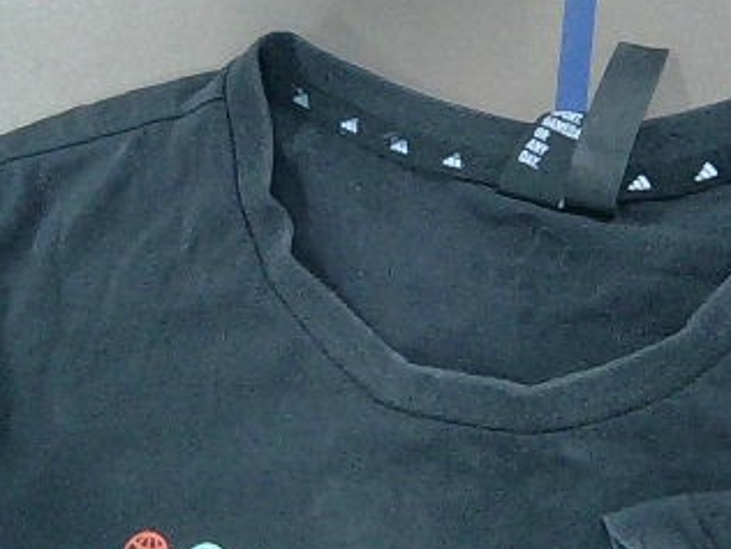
How far does point (54, 325) lie from the point of view of this shot?
(A) 0.391 metres
(B) 0.649 metres
(C) 0.236 metres
(D) 1.077 metres
=> (A) 0.391 metres
How far does point (368, 394) lie from the point of view of this shot?
(A) 0.793 metres
(B) 0.339 metres
(C) 1.213 metres
(D) 0.519 metres
=> (B) 0.339 metres
How far does point (729, 411) lie from the point of view of this shot?
(A) 0.297 metres
(B) 0.164 metres
=> (A) 0.297 metres
How far does point (338, 181) lie from the point of view of this shot?
(A) 0.356 metres
(B) 0.216 metres
=> (A) 0.356 metres
How far does point (345, 56) lie from the point of view of this shot?
(A) 0.194 metres
(B) 0.366 metres
=> (B) 0.366 metres
How far does point (21, 167) lie from the point of view of this shot?
(A) 0.086 metres
(B) 0.402 metres
(C) 0.186 metres
=> (B) 0.402 metres
